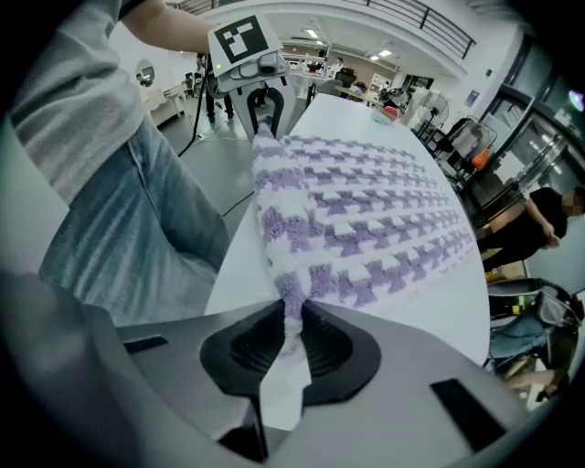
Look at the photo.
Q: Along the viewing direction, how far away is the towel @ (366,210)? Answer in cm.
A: Looks like 18.8 cm.
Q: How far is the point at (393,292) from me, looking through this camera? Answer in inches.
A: Estimated at 5.4 in.
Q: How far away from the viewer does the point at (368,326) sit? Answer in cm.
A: Close to 6.2 cm.
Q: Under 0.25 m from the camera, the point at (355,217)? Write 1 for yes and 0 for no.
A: 1
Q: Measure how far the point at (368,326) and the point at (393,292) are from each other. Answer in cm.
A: About 10.8 cm.
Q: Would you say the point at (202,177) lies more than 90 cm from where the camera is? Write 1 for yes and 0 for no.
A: 1
